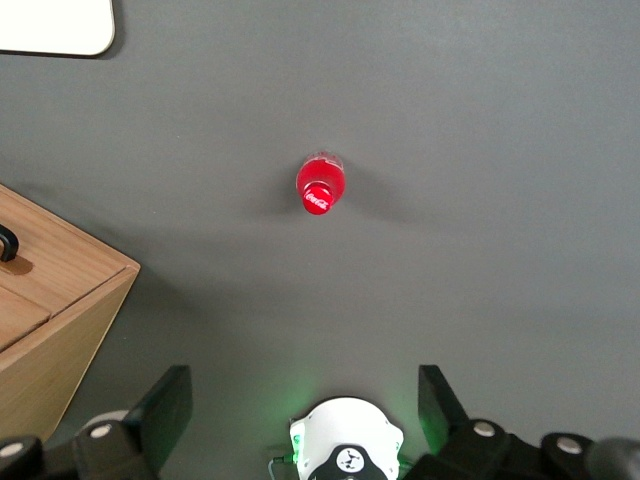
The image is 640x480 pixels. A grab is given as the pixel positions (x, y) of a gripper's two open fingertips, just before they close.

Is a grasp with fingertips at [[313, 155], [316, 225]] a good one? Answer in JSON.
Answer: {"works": true}

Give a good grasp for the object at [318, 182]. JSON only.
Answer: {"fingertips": [[289, 182], [345, 188]]}

